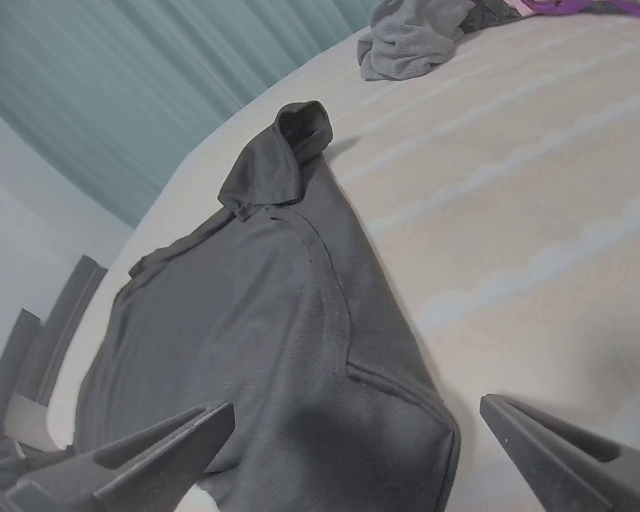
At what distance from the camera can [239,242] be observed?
29.1cm

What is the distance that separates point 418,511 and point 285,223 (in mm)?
228

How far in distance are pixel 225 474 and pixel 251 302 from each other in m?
0.121

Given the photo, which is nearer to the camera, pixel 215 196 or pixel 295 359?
pixel 295 359

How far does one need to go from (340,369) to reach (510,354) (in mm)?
79

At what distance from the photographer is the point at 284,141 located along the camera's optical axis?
9.33 inches

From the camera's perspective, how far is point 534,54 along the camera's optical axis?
192mm

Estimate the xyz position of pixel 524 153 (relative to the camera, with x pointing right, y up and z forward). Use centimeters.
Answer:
(13.1, 6.9, 14.0)

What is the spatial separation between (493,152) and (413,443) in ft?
0.594

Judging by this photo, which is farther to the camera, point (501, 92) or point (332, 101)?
point (332, 101)

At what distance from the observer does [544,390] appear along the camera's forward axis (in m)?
0.075

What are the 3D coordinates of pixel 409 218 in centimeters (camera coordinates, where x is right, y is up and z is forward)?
(5.8, 2.5, 16.9)

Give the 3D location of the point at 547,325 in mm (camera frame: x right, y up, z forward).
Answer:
(94, -28, 87)

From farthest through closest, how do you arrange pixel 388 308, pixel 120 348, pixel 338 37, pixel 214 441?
1. pixel 338 37
2. pixel 120 348
3. pixel 388 308
4. pixel 214 441

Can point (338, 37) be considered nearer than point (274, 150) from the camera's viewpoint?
No

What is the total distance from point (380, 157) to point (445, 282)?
0.143 m

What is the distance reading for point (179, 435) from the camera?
0.063 meters

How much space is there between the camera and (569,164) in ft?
0.379

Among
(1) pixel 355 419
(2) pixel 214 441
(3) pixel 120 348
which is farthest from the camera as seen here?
(3) pixel 120 348

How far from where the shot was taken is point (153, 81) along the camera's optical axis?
137.6 cm

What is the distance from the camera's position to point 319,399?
12.3 centimetres

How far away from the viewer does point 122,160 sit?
1.797m

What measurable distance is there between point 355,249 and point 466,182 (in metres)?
0.085
